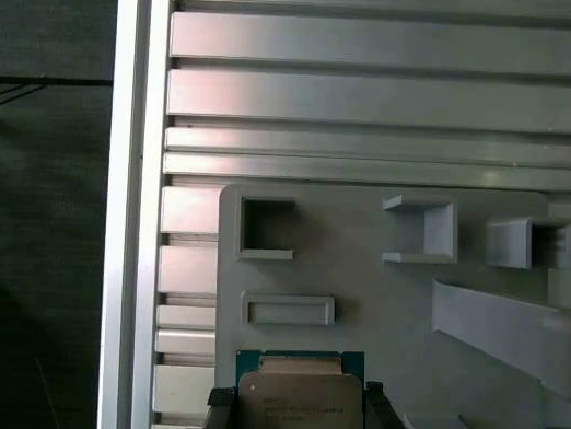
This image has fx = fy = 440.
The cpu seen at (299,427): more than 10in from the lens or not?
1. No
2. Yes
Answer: 1
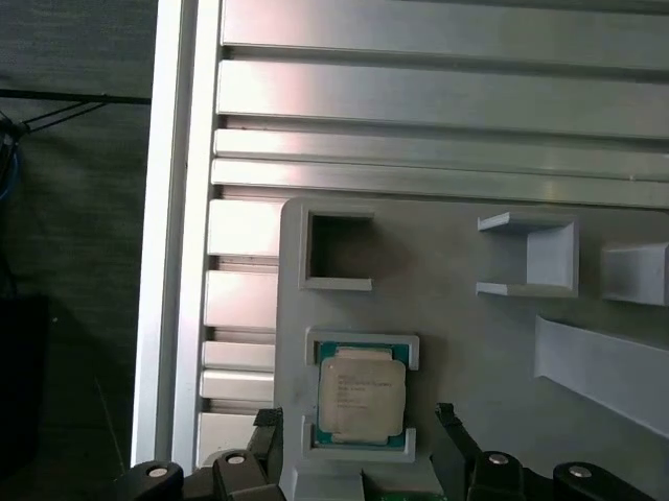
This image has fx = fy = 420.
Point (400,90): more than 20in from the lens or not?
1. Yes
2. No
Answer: 2
